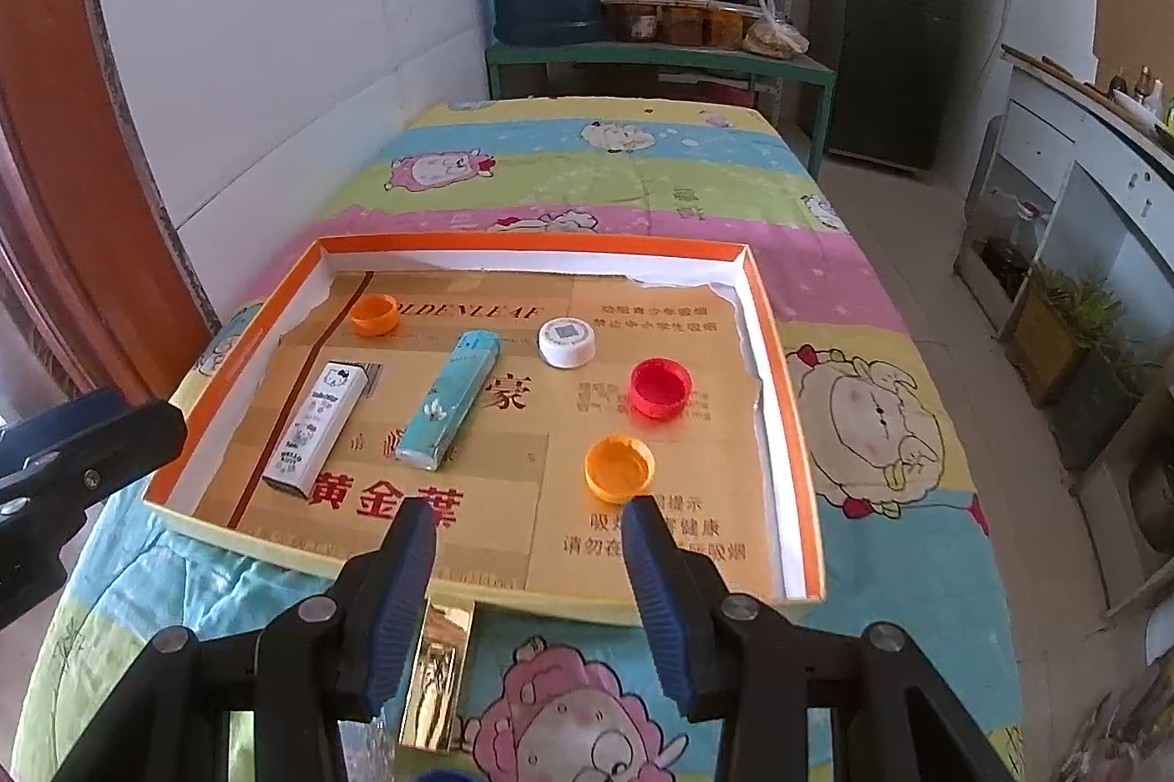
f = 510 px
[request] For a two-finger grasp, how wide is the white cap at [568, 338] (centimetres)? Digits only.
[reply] 3
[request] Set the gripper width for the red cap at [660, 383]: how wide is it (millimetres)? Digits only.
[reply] 31
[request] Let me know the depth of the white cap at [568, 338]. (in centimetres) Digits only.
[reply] 27
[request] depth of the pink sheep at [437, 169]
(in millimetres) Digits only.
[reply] 500
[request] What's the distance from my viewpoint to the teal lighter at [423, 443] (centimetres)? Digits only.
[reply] 23
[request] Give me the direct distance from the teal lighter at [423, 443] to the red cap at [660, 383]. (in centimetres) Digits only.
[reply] 12
